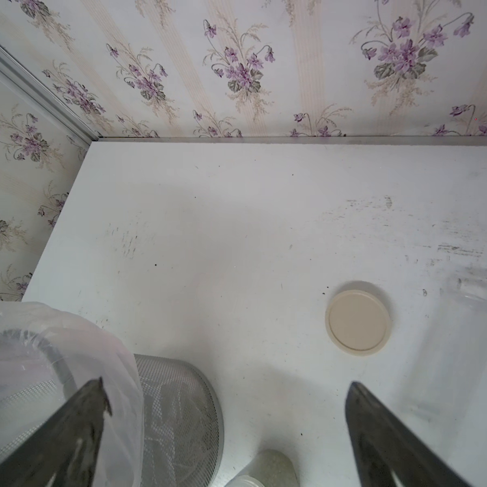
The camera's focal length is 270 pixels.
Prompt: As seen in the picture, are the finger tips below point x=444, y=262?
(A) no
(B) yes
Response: B

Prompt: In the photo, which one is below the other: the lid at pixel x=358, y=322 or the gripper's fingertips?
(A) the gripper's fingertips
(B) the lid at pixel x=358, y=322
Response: A

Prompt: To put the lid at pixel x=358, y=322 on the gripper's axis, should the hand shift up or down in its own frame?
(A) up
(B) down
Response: B

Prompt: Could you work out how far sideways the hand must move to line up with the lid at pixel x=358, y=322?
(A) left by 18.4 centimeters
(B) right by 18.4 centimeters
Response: B

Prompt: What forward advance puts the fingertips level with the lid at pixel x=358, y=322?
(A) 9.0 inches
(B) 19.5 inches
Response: A

